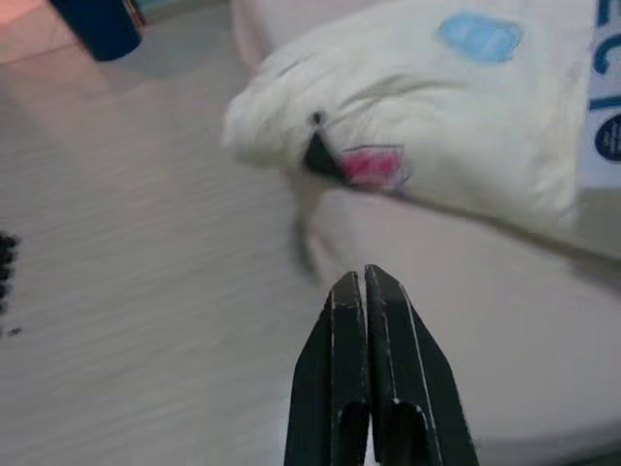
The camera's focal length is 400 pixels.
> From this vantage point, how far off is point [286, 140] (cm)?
48.7 centimeters
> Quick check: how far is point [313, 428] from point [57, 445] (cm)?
102.1 centimeters
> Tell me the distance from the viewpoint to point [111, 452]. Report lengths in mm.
806 millimeters
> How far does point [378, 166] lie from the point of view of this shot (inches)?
17.4 inches
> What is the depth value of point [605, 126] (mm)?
332 millimeters
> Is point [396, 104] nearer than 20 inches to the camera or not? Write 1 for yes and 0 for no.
1
